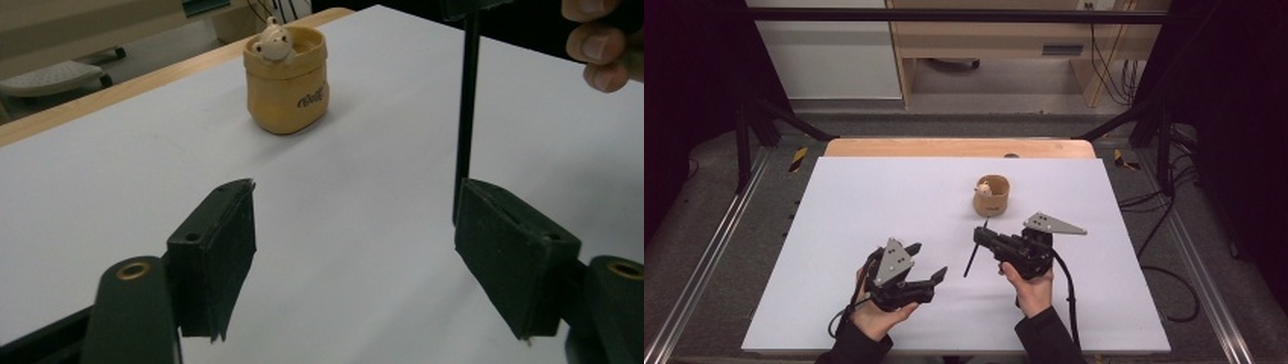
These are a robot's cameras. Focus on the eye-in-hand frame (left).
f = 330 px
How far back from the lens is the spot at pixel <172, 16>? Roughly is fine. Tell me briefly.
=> It's roughly 54 inches from the lens.
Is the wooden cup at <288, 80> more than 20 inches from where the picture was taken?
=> no
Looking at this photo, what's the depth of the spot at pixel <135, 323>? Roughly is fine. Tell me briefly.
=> Looks like 2 inches.
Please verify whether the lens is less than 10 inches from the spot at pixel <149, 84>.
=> no
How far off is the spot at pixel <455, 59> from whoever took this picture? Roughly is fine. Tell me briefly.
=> Looks like 17 inches.
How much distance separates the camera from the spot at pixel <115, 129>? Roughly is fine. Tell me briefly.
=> The camera is 14 inches from the spot at pixel <115, 129>.
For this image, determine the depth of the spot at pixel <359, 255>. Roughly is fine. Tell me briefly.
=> That's 9 inches.
